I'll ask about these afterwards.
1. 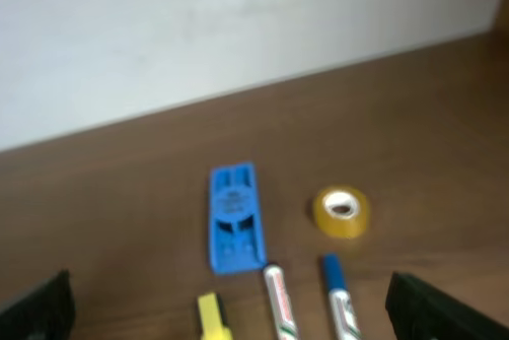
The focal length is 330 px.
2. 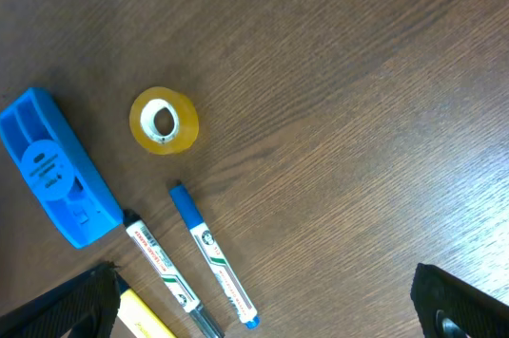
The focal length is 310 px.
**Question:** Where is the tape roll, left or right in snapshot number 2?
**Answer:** left

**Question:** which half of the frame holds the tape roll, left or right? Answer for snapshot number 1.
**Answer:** right

